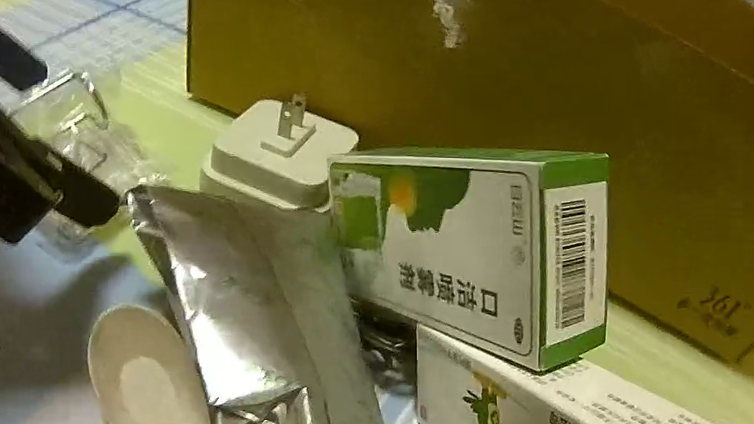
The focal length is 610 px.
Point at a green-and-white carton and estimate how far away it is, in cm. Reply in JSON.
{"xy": [486, 247], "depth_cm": 15.6}
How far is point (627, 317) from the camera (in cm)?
26.2
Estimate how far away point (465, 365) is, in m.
0.171
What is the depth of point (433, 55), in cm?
23.5
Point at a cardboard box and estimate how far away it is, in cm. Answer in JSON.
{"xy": [431, 6], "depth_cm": 22.0}
